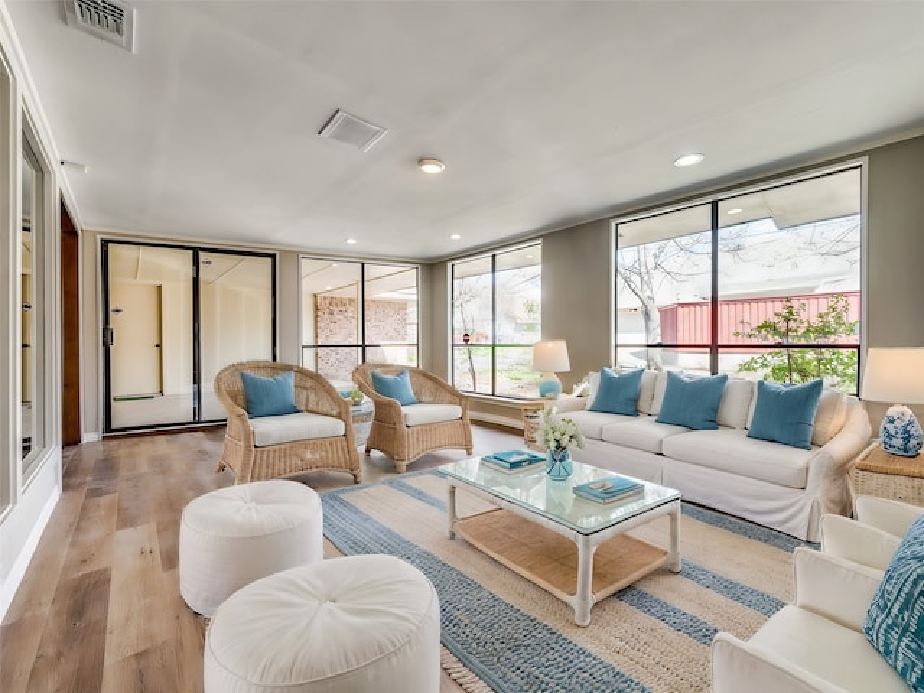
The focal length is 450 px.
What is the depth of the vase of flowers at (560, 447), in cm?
245.3
